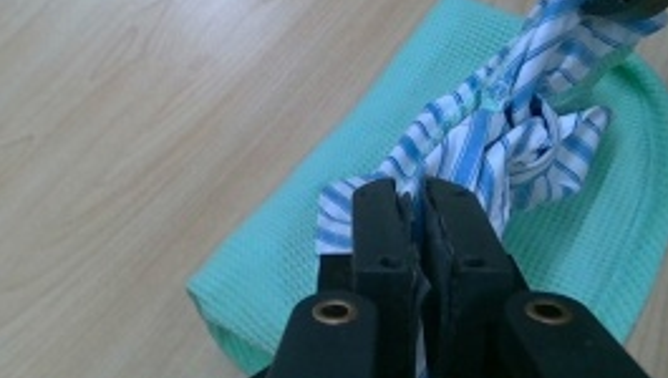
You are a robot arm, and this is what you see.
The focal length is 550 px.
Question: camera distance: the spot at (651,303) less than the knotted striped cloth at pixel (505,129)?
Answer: No

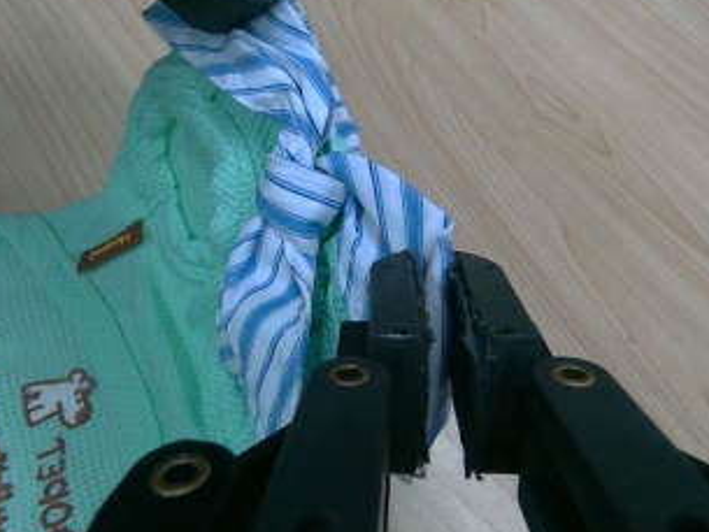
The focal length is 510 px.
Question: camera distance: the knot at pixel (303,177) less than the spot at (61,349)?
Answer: Yes

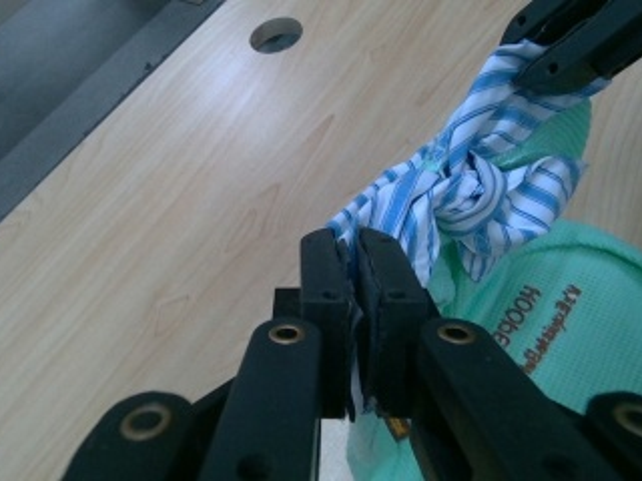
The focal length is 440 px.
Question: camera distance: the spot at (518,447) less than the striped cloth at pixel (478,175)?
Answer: Yes

